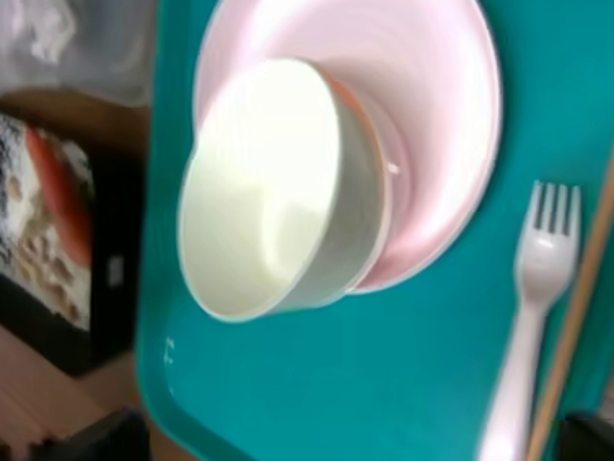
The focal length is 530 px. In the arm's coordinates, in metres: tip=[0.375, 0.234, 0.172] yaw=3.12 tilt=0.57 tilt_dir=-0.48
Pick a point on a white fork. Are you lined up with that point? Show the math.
White fork: at (546, 258)
Going straight down, the gripper lands at: (541, 260)
Error right in the picture ≈ 0.002 m
Error up in the picture ≈ 0.001 m
Picture right, in the arm's axes = (cos(yaw), sin(yaw)) = (cos(3.12), sin(3.12)) = (-1.000, 0.022)
Picture up, in the arm's axes = (-sin(yaw), cos(yaw)) = (-0.022, -1.000)
Move = error right × picture right + error up × picture up = 0.002 × (-1.000, 0.022) + 0.001 × (-0.022, -1.000) = (-0.002, -0.001) m
Target = tip + move = (0.375, 0.234) + (-0.002, -0.001) = (0.373, 0.233) m
Length of the move = √((-0.002)² + (-0.001)²) = 0.002 m
Lined up (within 0.02 m)? 0.002 < 0.02, so yes
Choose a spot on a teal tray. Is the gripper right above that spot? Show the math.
Teal tray: at (326, 399)
Going straight down, the gripper lands at: (541, 260)
Error right in the picture ≈ -0.123 m
Error up in the picture ≈ -0.105 m
Picture right, in the arm's axes = (cos(yaw), sin(yaw)) = (cos(3.12), sin(3.12)) = (-1.000, 0.022)
Picture up, in the arm's axes = (-sin(yaw), cos(yaw)) = (-0.022, -1.000)
Move = error right × picture right + error up × picture up = -0.123 × (-1.000, 0.022) + (-0.105) × (-0.022, -1.000) = (0.125, 0.102) m
Target = tip + move = (0.375, 0.234) + (0.125, 0.102) = (0.500, 0.336) m
Length of the move = √(0.125² + 0.102²) = 0.161 m
Lined up (within 0.02 m)? 0.161 ≥ 0.02, so no
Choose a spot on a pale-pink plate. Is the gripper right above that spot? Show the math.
Pale-pink plate: at (368, 13)
Going straight down, the gripper lands at: (541, 260)
Error right in the picture ≈ -0.092 m
Error up in the picture ≈ 0.116 m
Picture right, in the arm's axes = (cos(yaw), sin(yaw)) = (cos(3.12), sin(3.12)) = (-1.000, 0.022)
Picture up, in the arm's axes = (-sin(yaw), cos(yaw)) = (-0.022, -1.000)
Move = error right × picture right + error up × picture up = -0.092 × (-1.000, 0.022) + 0.116 × (-0.022, -1.000) = (0.089, -0.118) m
Target = tip + move = (0.375, 0.234) + (0.089, -0.118) = (0.464, 0.116) m
Length of the move = √(0.089² + (-0.118)²) = 0.148 m
Lined up (within 0.02 m)? 0.148 ≥ 0.02, so no
